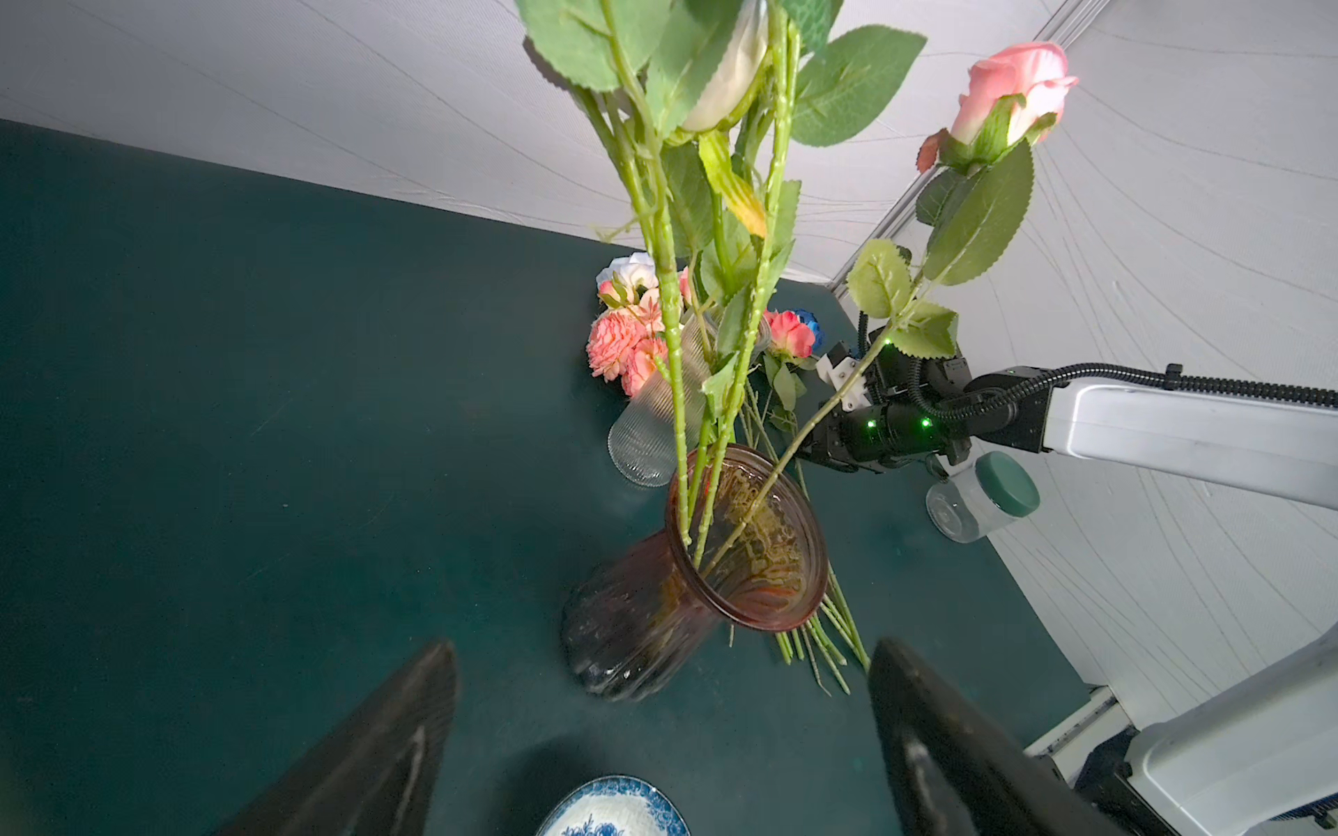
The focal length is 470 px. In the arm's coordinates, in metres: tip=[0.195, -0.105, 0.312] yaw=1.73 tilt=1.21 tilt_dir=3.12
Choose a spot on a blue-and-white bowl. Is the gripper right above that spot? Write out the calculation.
Blue-and-white bowl: at (615, 805)
Going straight down, the gripper lands at: (469, 779)
Error right in the picture ≈ 0.090 m
Error up in the picture ≈ -0.012 m
Picture right, in the arm's axes = (cos(yaw), sin(yaw)) = (cos(1.73), sin(1.73)) = (-0.159, 0.987)
Picture up, in the arm's axes = (-sin(yaw), cos(yaw)) = (-0.987, -0.159)
Move = error right × picture right + error up × picture up = 0.090 × (-0.159, 0.987) + (-0.012) × (-0.987, -0.159) = (-0.002, 0.091) m
New position = tip + move = (0.195, -0.105) + (-0.002, 0.091) = (0.193, -0.014) m
Distance to move = √((-0.002)² + 0.091²) = 0.091 m
Lined up (within 0.02 m)? 0.091 ≥ 0.02, so no
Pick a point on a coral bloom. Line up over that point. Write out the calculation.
Coral bloom: at (615, 332)
Going straight down, the gripper lands at: (469, 779)
Error right in the picture ≈ 0.051 m
Error up in the picture ≈ 0.354 m
Picture right, in the arm's axes = (cos(yaw), sin(yaw)) = (cos(1.73), sin(1.73)) = (-0.159, 0.987)
Picture up, in the arm's axes = (-sin(yaw), cos(yaw)) = (-0.987, -0.159)
Move = error right × picture right + error up × picture up = 0.051 × (-0.159, 0.987) + 0.354 × (-0.987, -0.159) = (-0.358, -0.006) m
New position = tip + move = (0.195, -0.105) + (-0.358, -0.006) = (-0.163, -0.111) m
Distance to move = √((-0.358)² + (-0.006)²) = 0.358 m
Lined up to begin with (within 0.02 m)? 0.358 ≥ 0.02, so no
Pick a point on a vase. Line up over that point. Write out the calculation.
Vase: at (648, 607)
Going straight down, the gripper lands at: (469, 779)
Error right in the picture ≈ 0.069 m
Error up in the picture ≈ 0.073 m
Picture right, in the arm's axes = (cos(yaw), sin(yaw)) = (cos(1.73), sin(1.73)) = (-0.159, 0.987)
Picture up, in the arm's axes = (-sin(yaw), cos(yaw)) = (-0.987, -0.159)
Move = error right × picture right + error up × picture up = 0.069 × (-0.159, 0.987) + 0.073 × (-0.987, -0.159) = (-0.083, 0.056) m
New position = tip + move = (0.195, -0.105) + (-0.083, 0.056) = (0.112, -0.049) m
Distance to move = √((-0.083)² + 0.056²) = 0.100 m
Lined up to begin with (within 0.02 m)? 0.100 ≥ 0.02, so no
